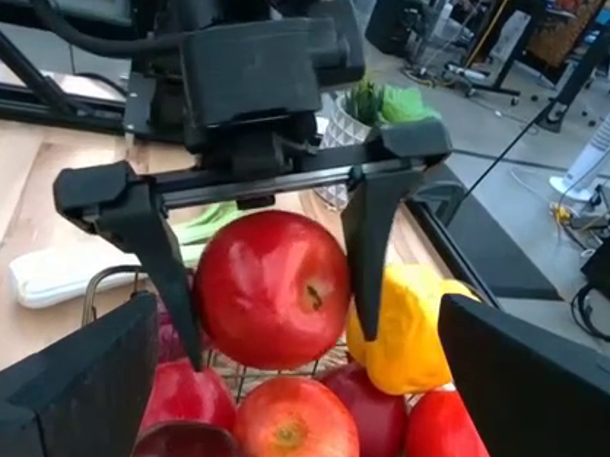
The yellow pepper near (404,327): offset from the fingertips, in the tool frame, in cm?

right: 7.8, down: 10.4 and forward: 15.7

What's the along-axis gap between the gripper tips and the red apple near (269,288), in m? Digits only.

0.092

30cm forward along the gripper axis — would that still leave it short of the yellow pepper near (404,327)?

No

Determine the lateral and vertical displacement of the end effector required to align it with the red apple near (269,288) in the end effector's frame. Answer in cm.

left: 0.8 and down: 4.2

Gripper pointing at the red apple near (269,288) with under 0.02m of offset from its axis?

No

